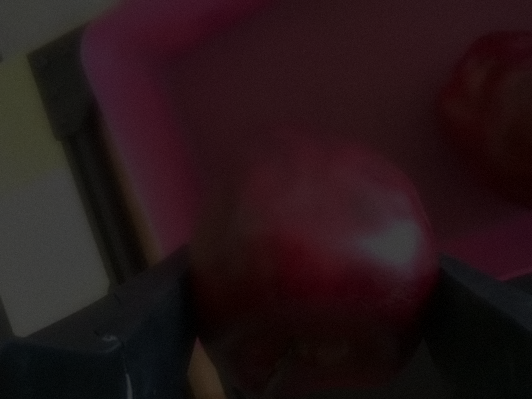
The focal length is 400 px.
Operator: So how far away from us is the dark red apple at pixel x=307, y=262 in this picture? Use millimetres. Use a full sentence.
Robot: The scene depth at the dark red apple at pixel x=307, y=262 is 79 millimeters.
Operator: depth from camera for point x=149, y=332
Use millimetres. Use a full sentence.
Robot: In camera coordinates, point x=149, y=332 has a depth of 68 millimeters.
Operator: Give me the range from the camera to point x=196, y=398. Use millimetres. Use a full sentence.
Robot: Point x=196, y=398 has a depth from the camera of 276 millimeters.
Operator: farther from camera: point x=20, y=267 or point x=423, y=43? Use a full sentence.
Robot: Comparing point x=20, y=267 with point x=423, y=43, the object at greater depth is point x=20, y=267.
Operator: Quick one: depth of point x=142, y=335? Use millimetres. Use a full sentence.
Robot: The camera sees point x=142, y=335 at a depth of 66 millimeters.
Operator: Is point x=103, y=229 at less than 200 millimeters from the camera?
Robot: No.
